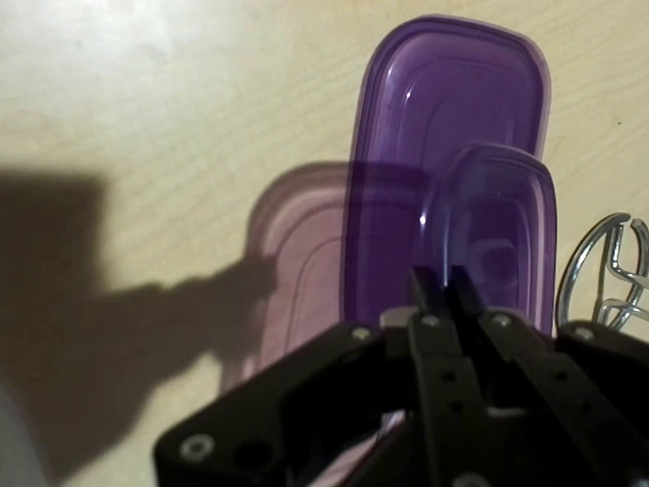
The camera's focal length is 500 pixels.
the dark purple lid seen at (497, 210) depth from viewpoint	19 cm
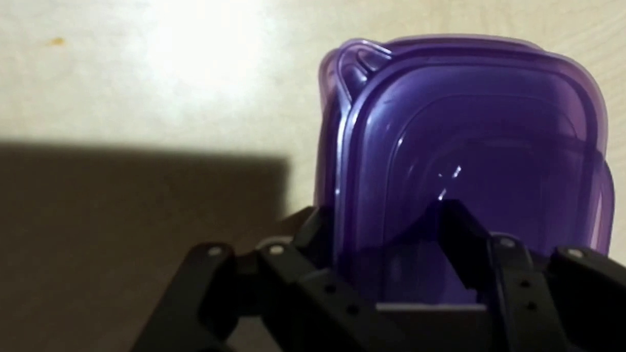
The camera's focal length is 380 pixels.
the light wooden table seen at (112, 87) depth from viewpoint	13 cm
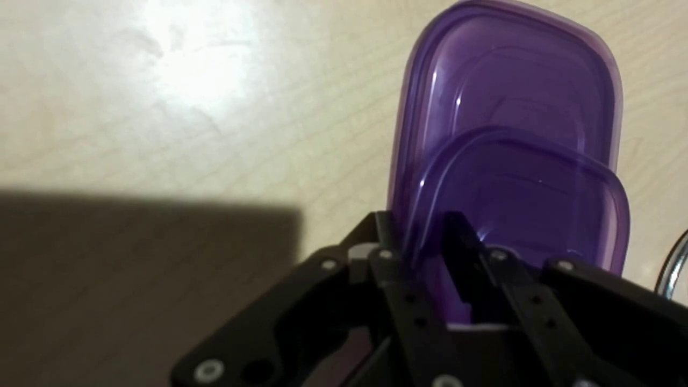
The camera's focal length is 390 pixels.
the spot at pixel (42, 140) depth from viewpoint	12 cm
